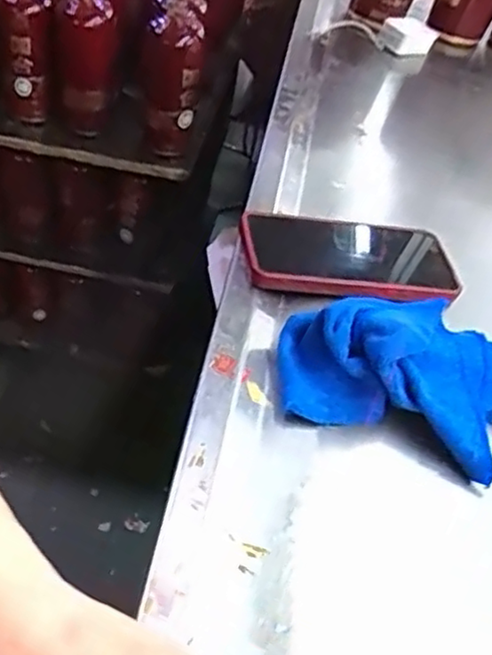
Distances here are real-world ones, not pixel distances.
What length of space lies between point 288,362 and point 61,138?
0.70 meters

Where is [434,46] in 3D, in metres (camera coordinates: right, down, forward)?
(0.238, -0.361, 1.017)

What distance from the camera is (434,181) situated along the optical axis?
102.6 cm

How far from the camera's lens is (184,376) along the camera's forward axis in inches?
49.47

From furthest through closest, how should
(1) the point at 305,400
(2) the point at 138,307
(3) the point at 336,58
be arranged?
1. (2) the point at 138,307
2. (3) the point at 336,58
3. (1) the point at 305,400

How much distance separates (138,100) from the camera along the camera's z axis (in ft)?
3.48

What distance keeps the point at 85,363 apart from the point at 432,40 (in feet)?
2.49

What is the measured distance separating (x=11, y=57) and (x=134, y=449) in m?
0.75

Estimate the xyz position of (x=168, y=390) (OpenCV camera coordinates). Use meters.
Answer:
(-0.156, 0.129, 1.280)

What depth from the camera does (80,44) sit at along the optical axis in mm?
985

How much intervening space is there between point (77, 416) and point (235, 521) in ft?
3.41

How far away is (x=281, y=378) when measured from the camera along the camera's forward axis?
1.488 ft

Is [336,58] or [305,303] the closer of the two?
[305,303]

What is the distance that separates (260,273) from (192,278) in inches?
26.39

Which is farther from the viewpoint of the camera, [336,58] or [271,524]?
[336,58]

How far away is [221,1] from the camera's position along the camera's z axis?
1.16m

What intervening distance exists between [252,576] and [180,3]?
80.8 centimetres

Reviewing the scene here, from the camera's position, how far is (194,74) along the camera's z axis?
37.27 inches

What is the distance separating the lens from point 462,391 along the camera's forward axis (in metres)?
0.46

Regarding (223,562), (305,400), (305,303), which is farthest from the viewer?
(305,303)

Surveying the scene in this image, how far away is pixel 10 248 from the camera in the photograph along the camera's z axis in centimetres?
115.1

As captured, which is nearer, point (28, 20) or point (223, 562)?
point (223, 562)

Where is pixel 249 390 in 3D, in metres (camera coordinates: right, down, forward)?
(0.000, 0.045, 0.446)
